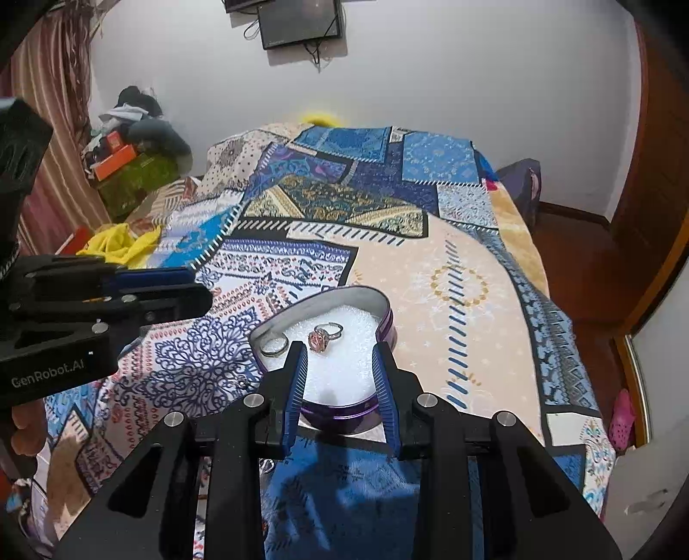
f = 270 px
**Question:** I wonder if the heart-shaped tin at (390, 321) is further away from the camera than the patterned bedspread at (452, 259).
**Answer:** No.

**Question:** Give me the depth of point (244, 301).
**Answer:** Approximately 0.249 metres.

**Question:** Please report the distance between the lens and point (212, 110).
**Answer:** Approximately 1.218 metres.

